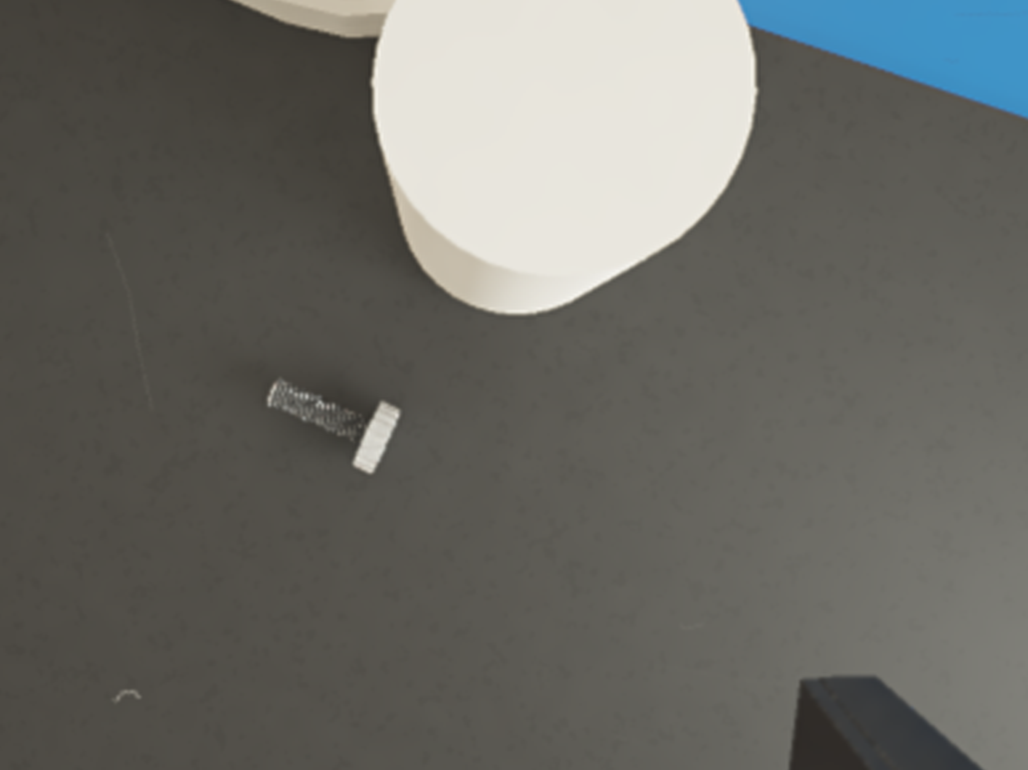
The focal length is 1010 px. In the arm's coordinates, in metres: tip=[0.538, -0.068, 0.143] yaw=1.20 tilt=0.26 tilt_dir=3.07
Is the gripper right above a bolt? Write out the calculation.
Bolt: pixel (338, 420)
Spot straight below the gripper: (360, 531)
Error right in the picture ≈ -0.004 m
Error up in the picture ≈ 0.024 m
Picture right, in the arm's axes = (cos(yaw), sin(yaw)) = (cos(1.20), sin(1.20)) = (0.362, 0.932)
Picture up, in the arm's axes = (-sin(yaw), cos(yaw)) = (-0.932, 0.362)
Move = error right × picture right + error up × picture up = -0.004 × (0.362, 0.932) + 0.024 × (-0.932, 0.362) = (-0.024, 0.005) m
New position = tip + move = (0.538, -0.068) + (-0.024, 0.005) = (0.514, -0.063) m
Length of the move = √((-0.024)² + 0.005²) = 0.025 m
Lined up (within 0.02 m)? 0.025 ≥ 0.02, so no
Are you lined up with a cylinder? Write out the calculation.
Cylinder: pixel (559, 99)
Spot straight below the gripper: (360, 531)
Error right in the picture ≈ 0.032 m
Error up in the picture ≈ 0.070 m
Picture right, in the arm's axes = (cos(yaw), sin(yaw)) = (cos(1.20), sin(1.20)) = (0.362, 0.932)
Picture up, in the arm's axes = (-sin(yaw), cos(yaw)) = (-0.932, 0.362)
Move = error right × picture right + error up × picture up = 0.032 × (0.362, 0.932) + 0.070 × (-0.932, 0.362) = (-0.054, 0.055) m
New position = tip + move = (0.538, -0.068) + (-0.054, 0.055) = (0.484, -0.013) m
Length of the move = √((-0.054)² + 0.055²) = 0.077 m
Lined up (within 0.02 m)? 0.077 ≥ 0.02, so no
